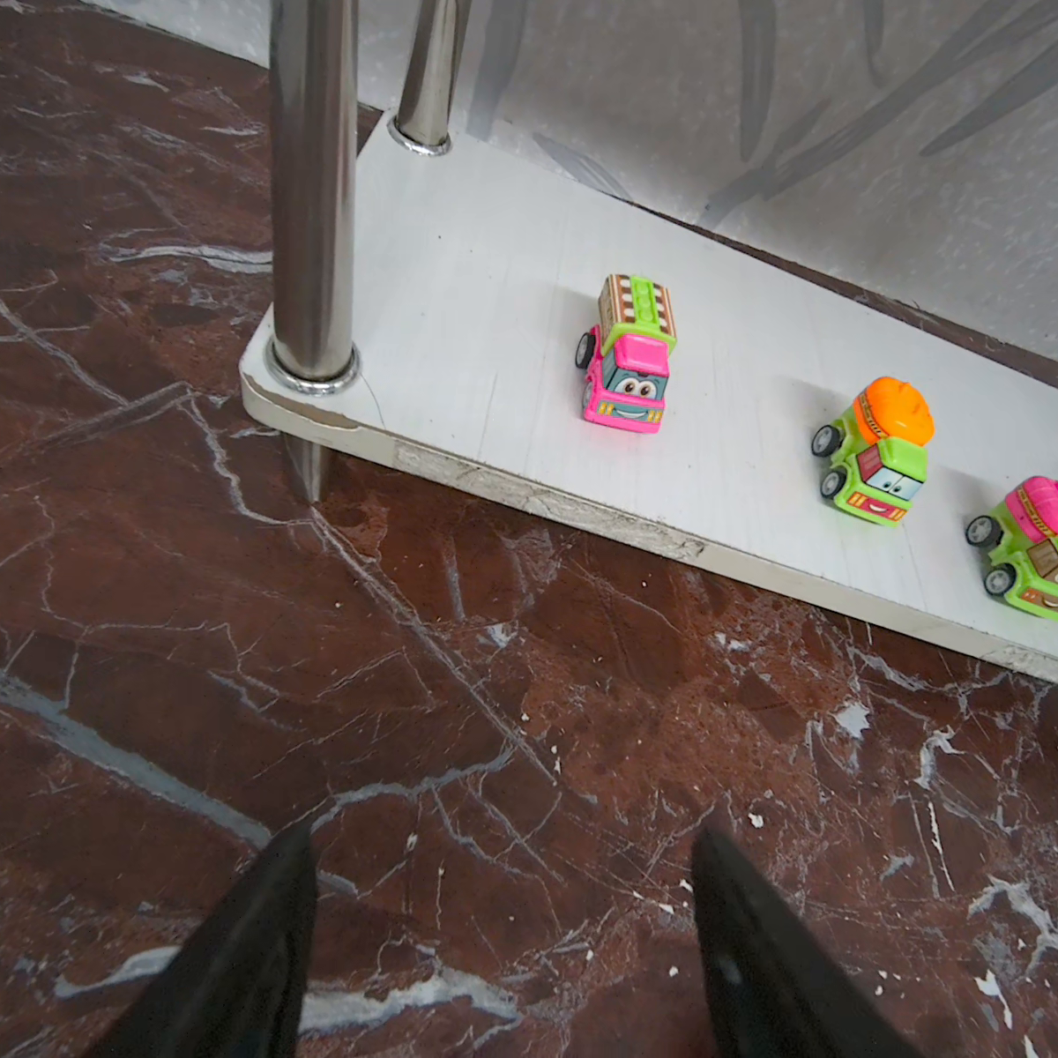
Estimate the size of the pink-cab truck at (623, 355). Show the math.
Real size ≈ 5.4 cm
Edges: (612, 426), (637, 277)
Size in pixels = √((637 − 612)² + (426 − 277)²) = 151 px
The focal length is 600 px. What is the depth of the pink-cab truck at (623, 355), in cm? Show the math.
Depth = focal length × real size ÷ size in pixels = 600 × 5.4 ÷ 151 = 21.5 cm
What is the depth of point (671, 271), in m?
0.303
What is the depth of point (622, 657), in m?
0.257
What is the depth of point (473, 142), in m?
0.309
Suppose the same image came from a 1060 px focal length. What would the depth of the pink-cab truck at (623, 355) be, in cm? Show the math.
Depth = focal length × real size ÷ size in pixels = 1060 × 5.4 ÷ 151 = 37.9 cm
